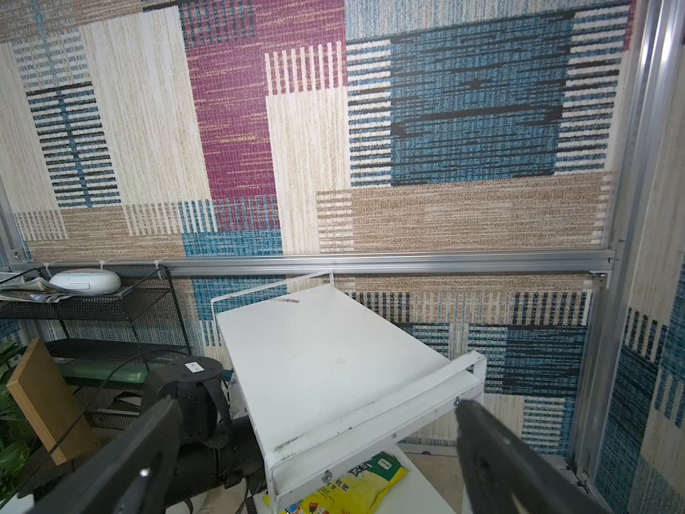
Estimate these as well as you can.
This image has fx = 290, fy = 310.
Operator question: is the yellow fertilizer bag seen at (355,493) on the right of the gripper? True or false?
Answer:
True.
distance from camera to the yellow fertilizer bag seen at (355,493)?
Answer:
Approximately 340mm.
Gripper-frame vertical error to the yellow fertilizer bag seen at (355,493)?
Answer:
Down by 299mm.
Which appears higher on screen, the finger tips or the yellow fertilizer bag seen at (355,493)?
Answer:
The finger tips.
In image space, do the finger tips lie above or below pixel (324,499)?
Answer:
Above.
